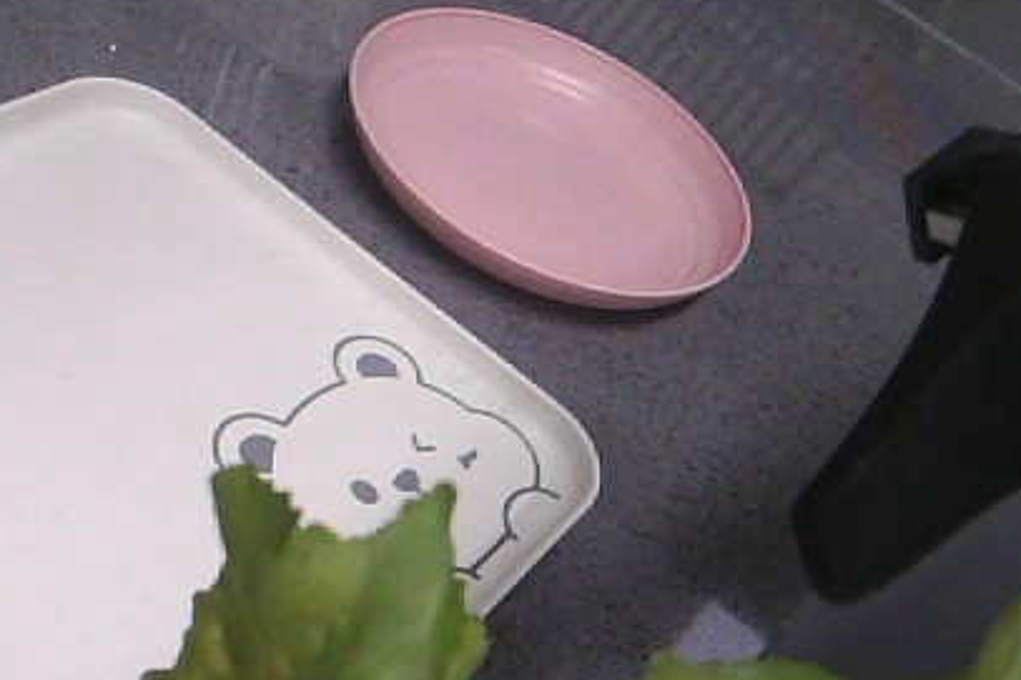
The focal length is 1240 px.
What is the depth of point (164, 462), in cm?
40.7
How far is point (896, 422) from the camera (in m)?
0.190
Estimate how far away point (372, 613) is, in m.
0.123
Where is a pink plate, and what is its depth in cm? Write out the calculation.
Pixel: (523, 144)
Edge pixels: (352, 65), (740, 259)
Span in pixels = √((740 − 352)² + (259 − 65)²) = 434 px
Real span ≈ 19.3 cm
Depth = focal length × real span ÷ span in pixels = 1240 × 19.3 ÷ 434 = 55.1 cm
